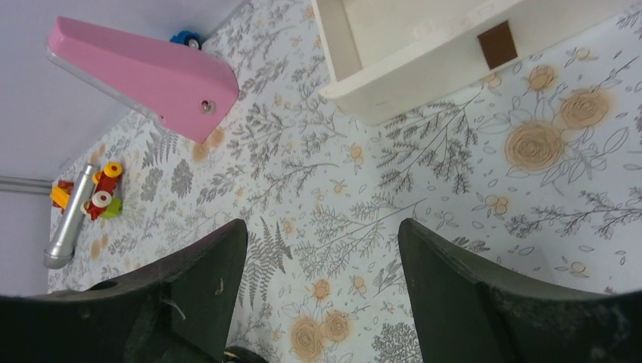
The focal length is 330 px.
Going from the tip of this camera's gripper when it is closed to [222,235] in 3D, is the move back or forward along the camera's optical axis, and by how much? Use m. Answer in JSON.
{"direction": "back", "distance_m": 0.032}

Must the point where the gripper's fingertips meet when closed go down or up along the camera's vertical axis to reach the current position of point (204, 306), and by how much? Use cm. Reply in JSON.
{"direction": "down", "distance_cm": 1.8}

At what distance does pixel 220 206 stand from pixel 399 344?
0.288 metres

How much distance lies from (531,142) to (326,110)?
205 millimetres

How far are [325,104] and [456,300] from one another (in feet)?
1.037

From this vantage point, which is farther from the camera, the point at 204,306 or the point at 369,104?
the point at 369,104

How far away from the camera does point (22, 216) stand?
0.811 metres

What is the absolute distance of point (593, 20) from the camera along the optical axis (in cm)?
23.9

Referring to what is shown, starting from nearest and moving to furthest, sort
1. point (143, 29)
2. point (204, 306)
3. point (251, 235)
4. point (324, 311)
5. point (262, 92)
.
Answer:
1. point (204, 306)
2. point (324, 311)
3. point (251, 235)
4. point (262, 92)
5. point (143, 29)

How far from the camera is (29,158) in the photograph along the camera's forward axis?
2.428ft

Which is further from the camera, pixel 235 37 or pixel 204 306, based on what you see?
pixel 235 37

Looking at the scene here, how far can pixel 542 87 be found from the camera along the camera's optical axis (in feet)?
0.838

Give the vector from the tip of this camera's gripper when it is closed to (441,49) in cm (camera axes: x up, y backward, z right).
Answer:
(11.5, -8.1, 8.4)

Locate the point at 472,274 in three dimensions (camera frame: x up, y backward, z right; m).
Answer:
(-0.022, -0.082, 0.038)

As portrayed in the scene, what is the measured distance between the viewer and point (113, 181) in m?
0.608

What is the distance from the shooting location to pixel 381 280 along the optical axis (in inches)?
12.07

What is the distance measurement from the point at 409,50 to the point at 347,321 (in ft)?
0.817

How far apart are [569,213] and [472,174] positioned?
0.239 ft

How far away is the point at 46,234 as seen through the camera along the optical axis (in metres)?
0.834

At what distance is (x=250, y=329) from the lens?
38.9 cm

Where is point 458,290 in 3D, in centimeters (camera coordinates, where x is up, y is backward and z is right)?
(-2.7, -8.3, 3.4)

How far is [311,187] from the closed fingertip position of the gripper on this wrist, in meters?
0.220

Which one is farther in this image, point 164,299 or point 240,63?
point 240,63

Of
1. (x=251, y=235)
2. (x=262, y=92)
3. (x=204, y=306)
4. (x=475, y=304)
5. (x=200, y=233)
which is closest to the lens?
(x=475, y=304)

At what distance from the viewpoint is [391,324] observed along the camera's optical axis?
11.62 inches

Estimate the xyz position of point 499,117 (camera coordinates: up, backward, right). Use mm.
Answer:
(56, -270, 145)

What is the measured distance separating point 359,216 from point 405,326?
10.8cm
